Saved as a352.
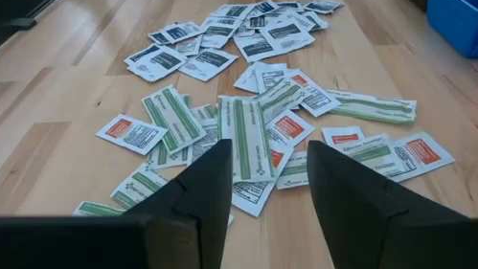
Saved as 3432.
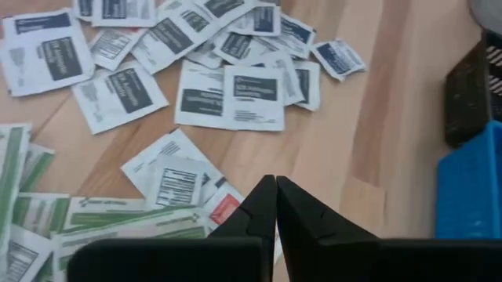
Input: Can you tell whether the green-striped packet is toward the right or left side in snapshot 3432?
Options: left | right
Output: left
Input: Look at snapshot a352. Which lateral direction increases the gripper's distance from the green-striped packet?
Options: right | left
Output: left
